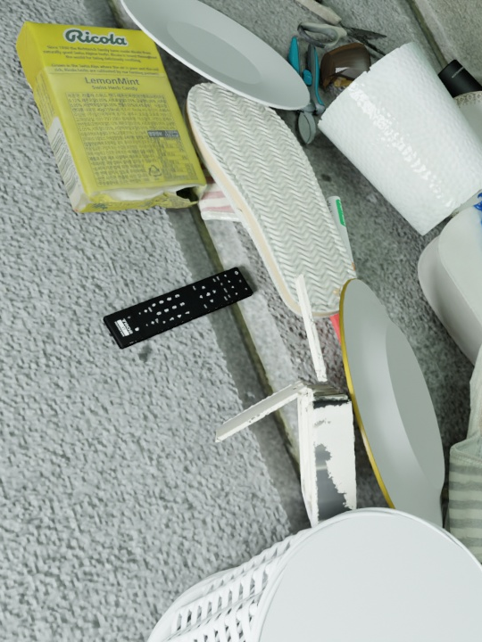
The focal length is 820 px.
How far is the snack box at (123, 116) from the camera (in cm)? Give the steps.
Endpoints: (26, 22), (195, 203)
Physical span ≈ 22.1 cm
Span in the image = √((195 - 26)² + (203 - 22)²) = 248 px
Distance from the camera = focal length · physical span / span in the image = 820 · 22.1 / 248 = 73.1 cm
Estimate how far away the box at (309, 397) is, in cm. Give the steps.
Endpoints: (298, 276), (312, 525)
Physical span ≈ 18.8 cm
Span in the image = √((312 - 298)² + (525 - 276)²) = 249 px
Distance from the camera = focal length · physical span / span in the image = 820 · 18.8 / 249 = 61.9 cm
